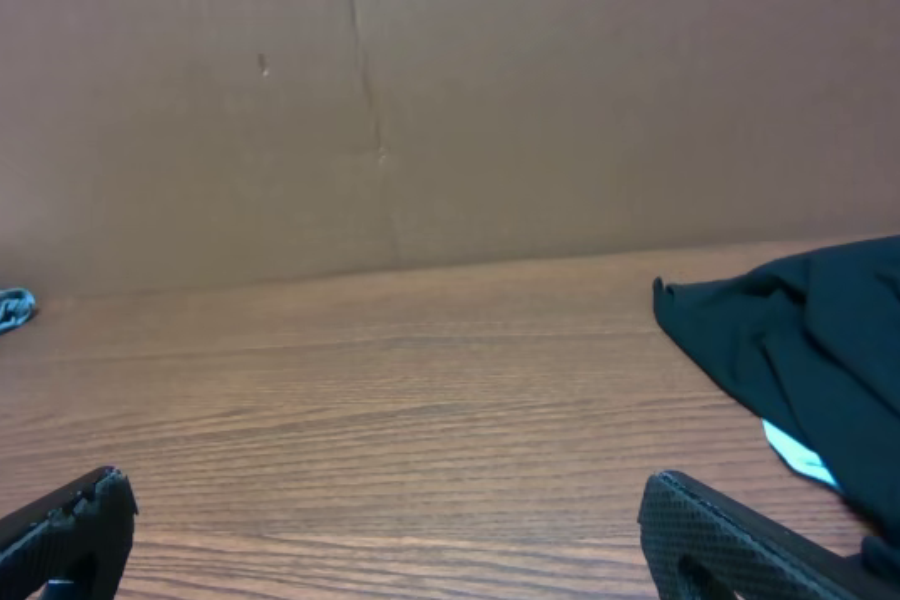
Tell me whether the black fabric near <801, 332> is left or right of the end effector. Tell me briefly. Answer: My answer: right.
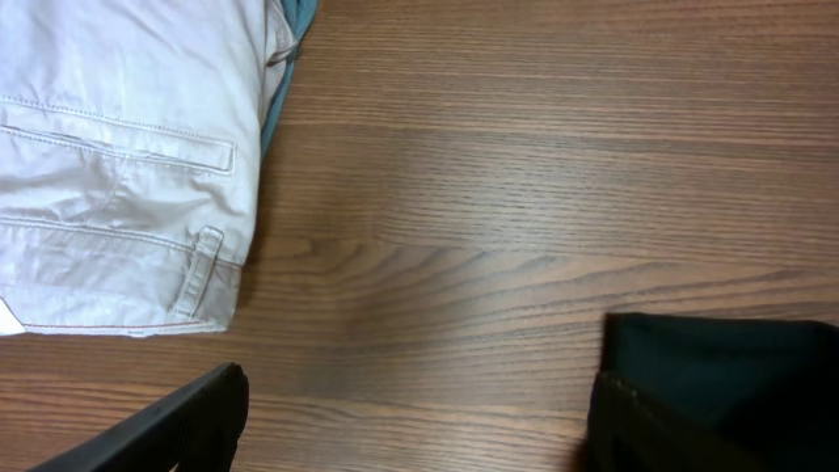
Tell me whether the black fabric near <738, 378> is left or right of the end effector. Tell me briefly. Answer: My answer: right.
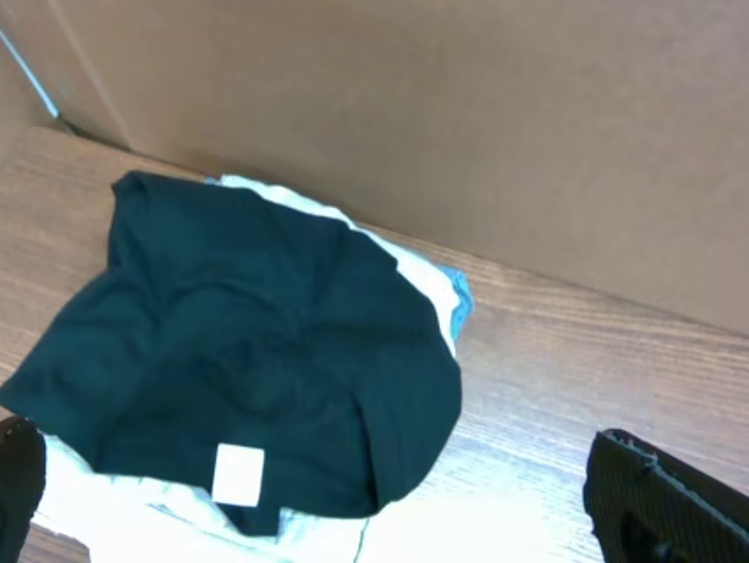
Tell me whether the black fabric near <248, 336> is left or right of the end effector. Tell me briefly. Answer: My answer: left.
